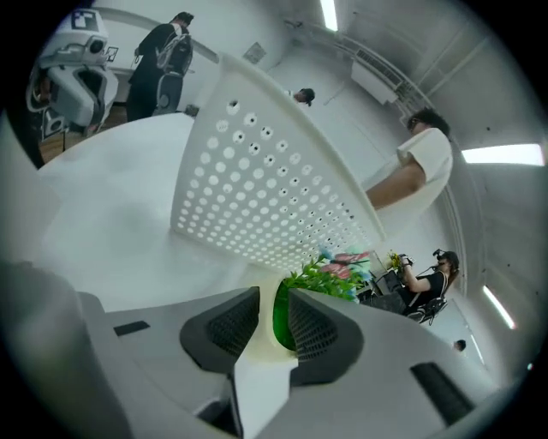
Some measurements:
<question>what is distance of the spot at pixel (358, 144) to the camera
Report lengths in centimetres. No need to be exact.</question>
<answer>~203 centimetres.</answer>
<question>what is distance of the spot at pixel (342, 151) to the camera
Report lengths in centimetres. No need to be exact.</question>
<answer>~221 centimetres.</answer>
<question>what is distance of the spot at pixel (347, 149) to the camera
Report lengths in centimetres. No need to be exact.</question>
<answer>~216 centimetres.</answer>
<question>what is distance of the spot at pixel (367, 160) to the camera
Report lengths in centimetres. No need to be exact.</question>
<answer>~205 centimetres.</answer>
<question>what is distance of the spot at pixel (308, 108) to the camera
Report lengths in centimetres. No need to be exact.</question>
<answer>~213 centimetres.</answer>
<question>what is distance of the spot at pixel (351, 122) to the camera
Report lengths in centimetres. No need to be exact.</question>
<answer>~192 centimetres.</answer>
